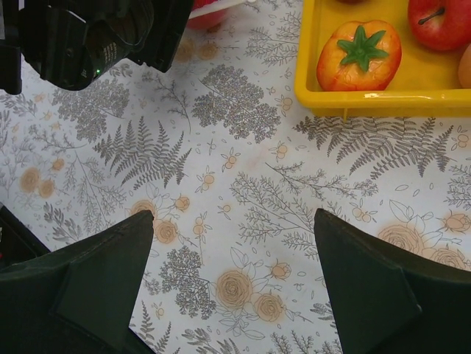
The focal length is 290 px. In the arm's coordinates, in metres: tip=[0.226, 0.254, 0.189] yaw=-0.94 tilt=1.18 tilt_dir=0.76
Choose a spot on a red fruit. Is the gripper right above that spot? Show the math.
Red fruit: at (440, 22)
Spot straight below the gripper: (283, 243)
Offset right in the image ≈ 0.164 m
Offset up in the image ≈ 0.195 m
Image right, in the arm's axes = (cos(yaw), sin(yaw)) = (cos(-0.94), sin(-0.94)) = (0.590, -0.808)
Image up, in the arm's axes = (-sin(yaw), cos(yaw)) = (0.808, 0.590)
Move = offset right × image right + offset up × image up = 0.164 × (0.590, -0.808) + 0.195 × (0.808, 0.590) = (0.254, -0.017) m
New position = tip + move = (0.226, 0.254) + (0.254, -0.017) = (0.480, 0.237) m
Distance to move = √(0.254² + (-0.017)²) = 0.255 m
Lined up (within 0.02 m)? 0.255 ≥ 0.02, so no
